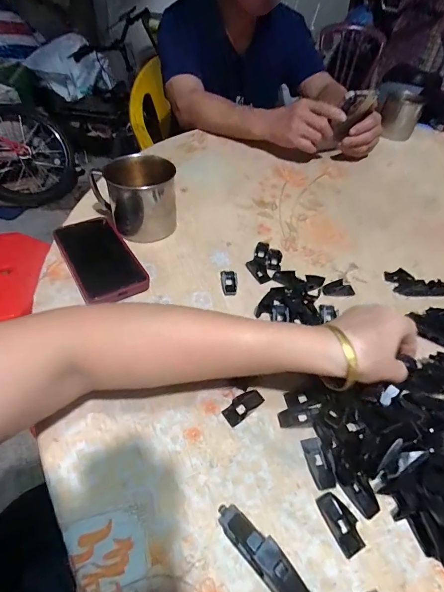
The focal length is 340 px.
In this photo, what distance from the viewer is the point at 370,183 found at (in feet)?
2.185

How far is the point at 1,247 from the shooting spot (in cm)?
91.3

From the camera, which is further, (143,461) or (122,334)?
(143,461)

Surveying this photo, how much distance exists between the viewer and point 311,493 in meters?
0.292

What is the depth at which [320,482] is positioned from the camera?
0.297 m

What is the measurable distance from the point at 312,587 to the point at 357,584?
34 millimetres

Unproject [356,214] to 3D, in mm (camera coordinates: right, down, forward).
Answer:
(238, -144, 597)

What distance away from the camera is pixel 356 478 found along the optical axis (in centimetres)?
29.7

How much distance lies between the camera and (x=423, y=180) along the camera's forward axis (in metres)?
0.686

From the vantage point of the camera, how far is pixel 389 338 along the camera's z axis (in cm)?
29.0

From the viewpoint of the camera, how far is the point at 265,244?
50.4cm

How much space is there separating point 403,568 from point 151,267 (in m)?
0.389

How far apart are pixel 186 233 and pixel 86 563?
386 mm

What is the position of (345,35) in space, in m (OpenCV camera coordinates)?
(0.811, -1.716, 2.180)

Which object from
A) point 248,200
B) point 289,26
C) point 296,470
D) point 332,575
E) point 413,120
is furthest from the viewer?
point 289,26

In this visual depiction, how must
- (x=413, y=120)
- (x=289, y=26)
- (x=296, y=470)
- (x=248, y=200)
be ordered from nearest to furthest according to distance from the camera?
(x=296, y=470) < (x=248, y=200) < (x=413, y=120) < (x=289, y=26)

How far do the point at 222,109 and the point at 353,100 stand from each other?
0.318 m

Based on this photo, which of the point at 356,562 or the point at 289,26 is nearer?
the point at 356,562

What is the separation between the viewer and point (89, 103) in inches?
76.66

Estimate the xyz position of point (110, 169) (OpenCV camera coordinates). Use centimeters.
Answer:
(-16.0, -18.3, 49.2)

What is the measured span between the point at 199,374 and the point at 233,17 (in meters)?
1.076

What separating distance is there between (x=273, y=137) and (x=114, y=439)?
2.071 feet
